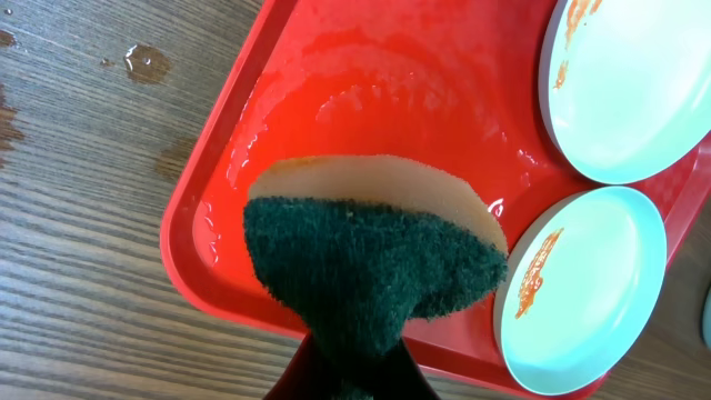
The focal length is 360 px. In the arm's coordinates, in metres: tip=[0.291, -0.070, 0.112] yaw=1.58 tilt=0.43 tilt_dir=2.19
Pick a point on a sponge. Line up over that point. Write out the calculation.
Sponge: at (372, 256)
Going straight down, the gripper lands at: (279, 215)
Error right in the image ≈ -0.004 m
Error up in the image ≈ 0.028 m, ignoring height (the point only appears below the landing spot because of the viewpoint)
Image right, in the arm's axes = (cos(yaw), sin(yaw)) = (cos(1.58), sin(1.58)) = (-0.009, 1.000)
Image up, in the arm's axes = (-sin(yaw), cos(yaw)) = (-1.000, -0.009)
Move = error right × image right + error up × image up = -0.004 × (-0.009, 1.000) + 0.028 × (-1.000, -0.009) = (-0.028, -0.004) m
Goal = tip + move = (0.291, -0.070) + (-0.028, -0.004) = (0.263, -0.074) m
Length of the move = √((-0.028)² + (-0.004)²) = 0.028 m
Lined up to begin with (within 0.02 m)? 0.028 ≥ 0.02, so no
